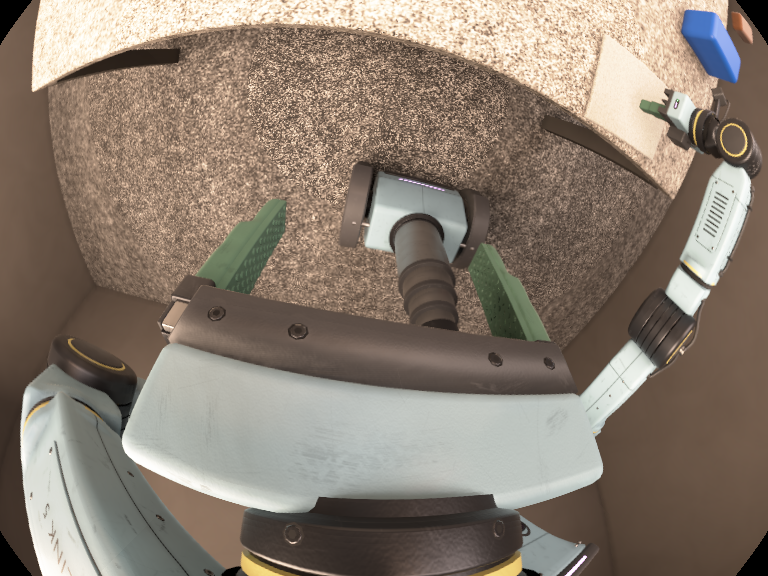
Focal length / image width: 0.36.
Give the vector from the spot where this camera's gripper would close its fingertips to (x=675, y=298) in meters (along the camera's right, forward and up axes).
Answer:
(0.411, 0.078, -0.044)

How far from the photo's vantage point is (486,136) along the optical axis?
1021 mm

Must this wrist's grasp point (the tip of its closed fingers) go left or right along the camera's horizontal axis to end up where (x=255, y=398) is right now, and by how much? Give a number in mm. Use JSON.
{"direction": "left", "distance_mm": 24}

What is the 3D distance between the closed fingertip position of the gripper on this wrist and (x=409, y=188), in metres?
0.878

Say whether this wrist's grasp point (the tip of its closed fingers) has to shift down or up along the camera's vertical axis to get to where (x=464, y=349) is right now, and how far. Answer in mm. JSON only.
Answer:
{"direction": "down", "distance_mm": 45}

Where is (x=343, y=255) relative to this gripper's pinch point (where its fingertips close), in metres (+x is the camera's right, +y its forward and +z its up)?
(-0.215, 1.289, 0.143)

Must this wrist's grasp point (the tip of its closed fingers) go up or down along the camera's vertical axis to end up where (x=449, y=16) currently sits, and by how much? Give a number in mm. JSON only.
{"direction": "up", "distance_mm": 393}

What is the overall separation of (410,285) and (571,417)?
64.0 cm

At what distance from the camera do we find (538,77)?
322 mm

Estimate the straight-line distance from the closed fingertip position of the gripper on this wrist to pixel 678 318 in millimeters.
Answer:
413

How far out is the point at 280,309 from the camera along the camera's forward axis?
6.3cm

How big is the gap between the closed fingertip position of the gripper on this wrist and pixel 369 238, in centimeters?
81.5

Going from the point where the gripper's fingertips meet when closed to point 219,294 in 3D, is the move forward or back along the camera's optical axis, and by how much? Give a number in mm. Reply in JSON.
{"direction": "back", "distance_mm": 89}

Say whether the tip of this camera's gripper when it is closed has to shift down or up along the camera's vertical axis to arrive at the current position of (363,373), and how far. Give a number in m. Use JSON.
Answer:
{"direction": "down", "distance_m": 0.047}

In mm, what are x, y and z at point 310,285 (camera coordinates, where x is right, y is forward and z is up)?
(-432, 1572, 15)

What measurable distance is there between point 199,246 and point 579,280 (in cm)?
248.2

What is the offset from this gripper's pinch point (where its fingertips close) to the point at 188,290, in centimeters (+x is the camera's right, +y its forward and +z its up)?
(-6.0, -8.0, -3.0)

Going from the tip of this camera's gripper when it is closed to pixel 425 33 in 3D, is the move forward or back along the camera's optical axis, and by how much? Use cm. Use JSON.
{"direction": "forward", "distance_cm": 14.1}

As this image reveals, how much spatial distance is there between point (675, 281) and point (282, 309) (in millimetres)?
463

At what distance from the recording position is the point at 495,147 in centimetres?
105.3
